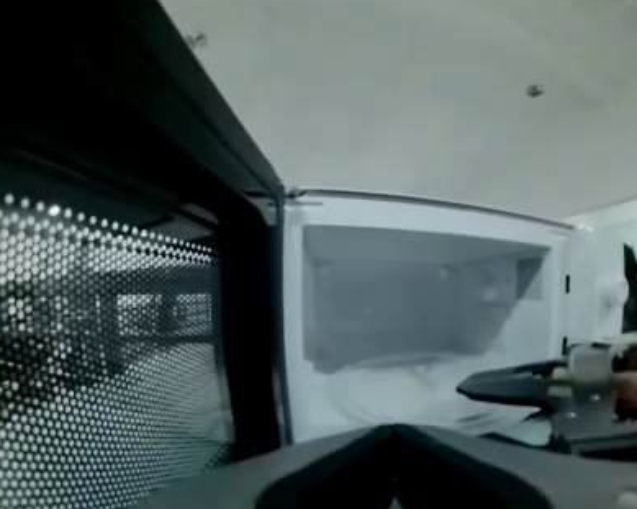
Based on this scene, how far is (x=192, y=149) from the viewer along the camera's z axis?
95mm

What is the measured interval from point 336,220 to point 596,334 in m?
0.318

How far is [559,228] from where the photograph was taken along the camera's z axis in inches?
8.24

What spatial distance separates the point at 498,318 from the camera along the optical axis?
30.5cm

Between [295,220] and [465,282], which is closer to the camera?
[295,220]

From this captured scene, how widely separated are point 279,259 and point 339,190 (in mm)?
81

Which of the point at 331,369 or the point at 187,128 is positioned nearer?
the point at 187,128

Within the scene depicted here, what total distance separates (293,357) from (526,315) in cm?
30.2

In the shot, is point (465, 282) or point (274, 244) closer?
point (274, 244)

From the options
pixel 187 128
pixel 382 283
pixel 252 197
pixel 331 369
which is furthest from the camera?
pixel 382 283

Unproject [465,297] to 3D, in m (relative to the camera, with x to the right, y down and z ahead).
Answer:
(0.274, 0.073, 0.403)

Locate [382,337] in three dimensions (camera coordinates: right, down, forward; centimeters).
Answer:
(12.4, 16.6, 46.0)

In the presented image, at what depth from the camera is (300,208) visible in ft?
0.715

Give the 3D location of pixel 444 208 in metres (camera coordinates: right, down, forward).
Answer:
(0.116, -0.047, 0.215)

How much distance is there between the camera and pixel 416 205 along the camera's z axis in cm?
21.6

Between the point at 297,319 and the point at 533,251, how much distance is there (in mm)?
275

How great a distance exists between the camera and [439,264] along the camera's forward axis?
466 millimetres

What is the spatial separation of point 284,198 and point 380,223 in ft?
0.272

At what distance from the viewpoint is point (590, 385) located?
0.079 metres

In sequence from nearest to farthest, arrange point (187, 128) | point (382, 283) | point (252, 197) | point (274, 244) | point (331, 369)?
point (187, 128)
point (252, 197)
point (274, 244)
point (331, 369)
point (382, 283)

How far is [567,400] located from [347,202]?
229 mm

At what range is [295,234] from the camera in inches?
8.43

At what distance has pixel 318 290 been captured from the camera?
478 millimetres
